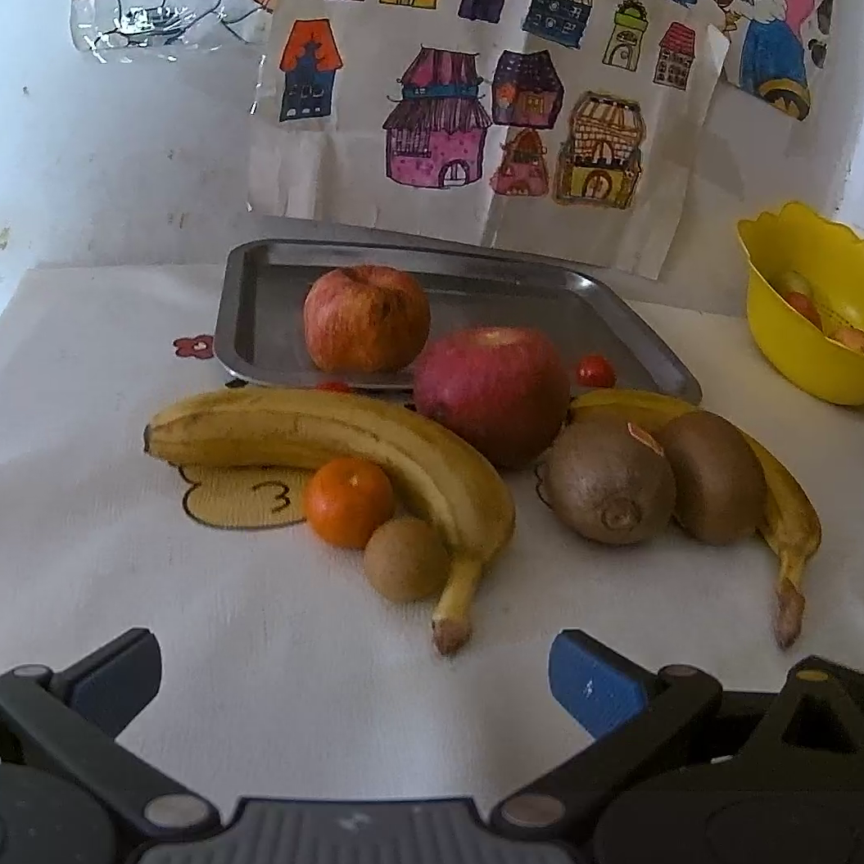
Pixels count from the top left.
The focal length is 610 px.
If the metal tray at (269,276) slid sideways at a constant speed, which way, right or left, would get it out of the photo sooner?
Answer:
left
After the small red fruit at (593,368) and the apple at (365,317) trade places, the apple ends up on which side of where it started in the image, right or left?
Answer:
right
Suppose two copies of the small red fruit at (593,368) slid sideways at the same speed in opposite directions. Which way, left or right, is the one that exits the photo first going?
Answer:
right
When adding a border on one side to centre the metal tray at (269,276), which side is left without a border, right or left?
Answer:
right
